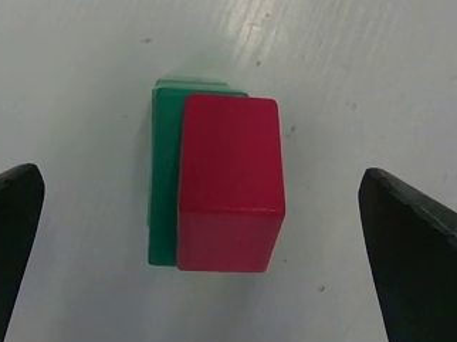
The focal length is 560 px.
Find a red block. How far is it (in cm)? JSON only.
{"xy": [230, 172], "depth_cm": 15.8}
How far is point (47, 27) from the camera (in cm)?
24.7
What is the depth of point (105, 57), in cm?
25.0
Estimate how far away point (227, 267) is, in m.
0.176
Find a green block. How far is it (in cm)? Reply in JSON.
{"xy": [171, 91], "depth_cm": 18.1}
